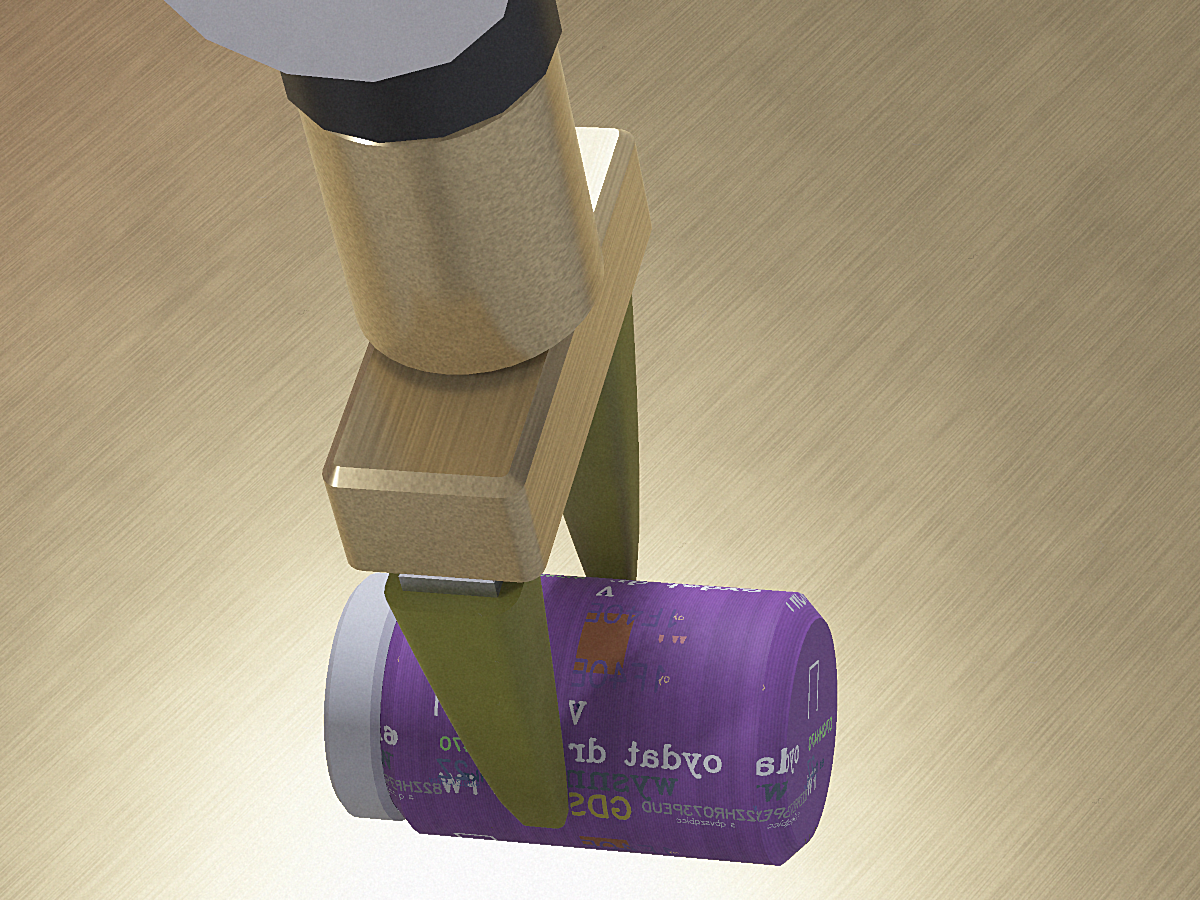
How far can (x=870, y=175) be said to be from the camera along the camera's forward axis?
141.8 centimetres

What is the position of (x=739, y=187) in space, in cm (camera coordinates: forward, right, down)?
(141.5, 4.6, -8.6)

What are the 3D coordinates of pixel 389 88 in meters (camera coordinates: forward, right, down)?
(0.909, -0.044, -0.076)

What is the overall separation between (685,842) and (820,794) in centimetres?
4.4

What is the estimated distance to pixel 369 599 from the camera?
1.099 metres

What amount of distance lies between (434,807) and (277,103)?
0.412m

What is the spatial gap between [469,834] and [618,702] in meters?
0.061

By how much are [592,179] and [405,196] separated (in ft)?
0.299

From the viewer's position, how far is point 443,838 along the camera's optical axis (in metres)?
1.247

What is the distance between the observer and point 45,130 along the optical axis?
1.431m

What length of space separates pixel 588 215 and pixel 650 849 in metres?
0.191

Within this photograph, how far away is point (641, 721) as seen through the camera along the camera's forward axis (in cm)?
106.3

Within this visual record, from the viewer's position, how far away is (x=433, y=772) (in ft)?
3.548

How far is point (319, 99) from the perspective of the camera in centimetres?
91.9

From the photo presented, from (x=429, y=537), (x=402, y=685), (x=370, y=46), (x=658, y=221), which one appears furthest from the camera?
(x=658, y=221)

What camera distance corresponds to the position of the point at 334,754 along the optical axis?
109.1 cm

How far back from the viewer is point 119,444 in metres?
1.343

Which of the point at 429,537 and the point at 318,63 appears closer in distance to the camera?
the point at 318,63

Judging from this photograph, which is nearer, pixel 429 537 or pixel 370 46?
pixel 370 46

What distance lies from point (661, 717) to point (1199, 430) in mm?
341

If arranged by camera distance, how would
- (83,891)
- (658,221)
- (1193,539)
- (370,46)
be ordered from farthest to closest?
(658,221) → (1193,539) → (83,891) → (370,46)

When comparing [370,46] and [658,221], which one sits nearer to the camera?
[370,46]

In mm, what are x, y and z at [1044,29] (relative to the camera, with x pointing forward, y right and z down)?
(1463, 151, -143)
